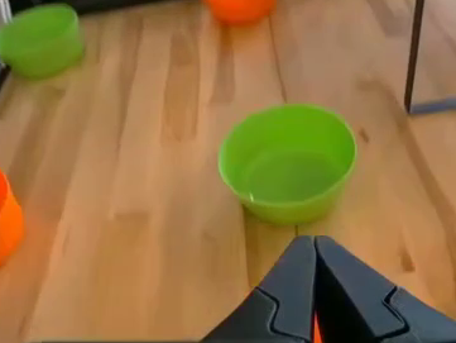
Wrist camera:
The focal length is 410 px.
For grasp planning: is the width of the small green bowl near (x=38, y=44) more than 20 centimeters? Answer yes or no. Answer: No
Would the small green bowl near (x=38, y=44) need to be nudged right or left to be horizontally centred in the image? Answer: right
